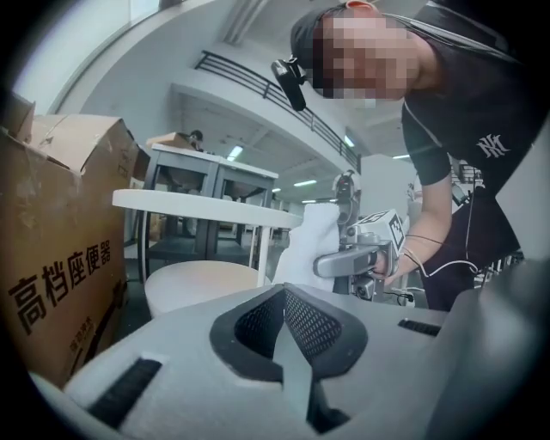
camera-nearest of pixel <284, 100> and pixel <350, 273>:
Pixel <350, 273>.
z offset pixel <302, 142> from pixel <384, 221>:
261.3 centimeters.
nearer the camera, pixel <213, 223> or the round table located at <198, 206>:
The round table located at <198, 206>.
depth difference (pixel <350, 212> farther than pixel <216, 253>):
124.1 centimeters.
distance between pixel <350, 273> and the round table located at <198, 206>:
21.4 centimeters.
